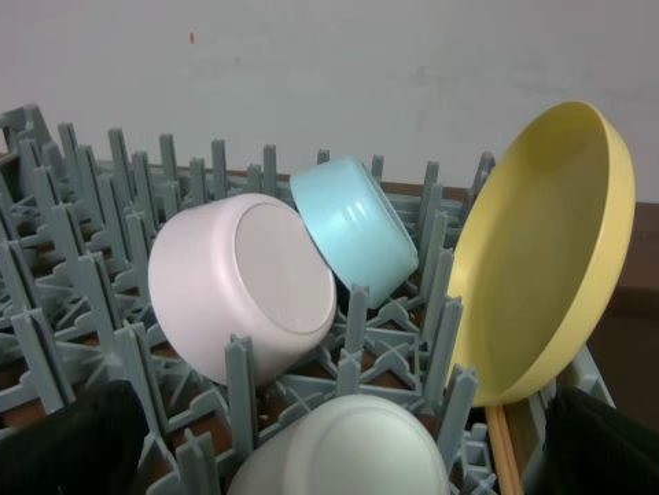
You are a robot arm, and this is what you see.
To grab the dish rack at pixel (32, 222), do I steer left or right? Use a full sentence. To bring the tool in line with the dish rack at pixel (32, 222), nudge it left.
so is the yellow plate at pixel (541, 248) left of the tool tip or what No.
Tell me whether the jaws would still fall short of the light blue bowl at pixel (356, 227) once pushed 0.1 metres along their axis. Yes.
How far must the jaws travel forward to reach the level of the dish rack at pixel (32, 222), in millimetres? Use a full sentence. Looking down the gripper's axis, the fingertips are behind the dish rack at pixel (32, 222) by 318 millimetres.
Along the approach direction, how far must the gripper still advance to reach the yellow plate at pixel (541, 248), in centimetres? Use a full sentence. Looking down the gripper's axis, the fingertips are behind the yellow plate at pixel (541, 248) by 17.0 centimetres.
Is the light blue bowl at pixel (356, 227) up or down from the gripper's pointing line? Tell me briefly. Go down.
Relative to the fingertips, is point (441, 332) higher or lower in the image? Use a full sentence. In the image, point (441, 332) appears higher than the fingertips.
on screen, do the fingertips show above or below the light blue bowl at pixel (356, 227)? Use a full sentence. The fingertips appear below the light blue bowl at pixel (356, 227) in the picture.
